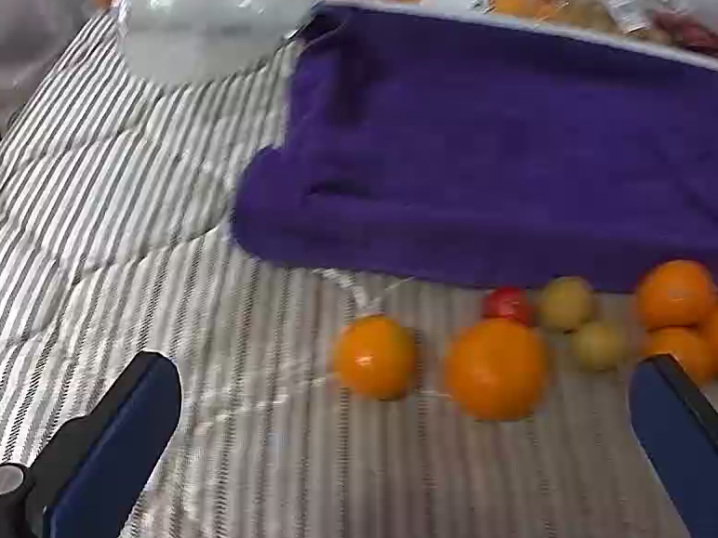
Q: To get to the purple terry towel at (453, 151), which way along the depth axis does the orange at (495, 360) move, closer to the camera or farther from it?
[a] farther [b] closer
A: a
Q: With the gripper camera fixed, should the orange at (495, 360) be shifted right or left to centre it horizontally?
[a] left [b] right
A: a
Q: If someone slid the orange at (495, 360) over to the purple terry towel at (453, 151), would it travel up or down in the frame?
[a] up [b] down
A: a
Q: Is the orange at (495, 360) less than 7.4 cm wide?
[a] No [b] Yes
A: b
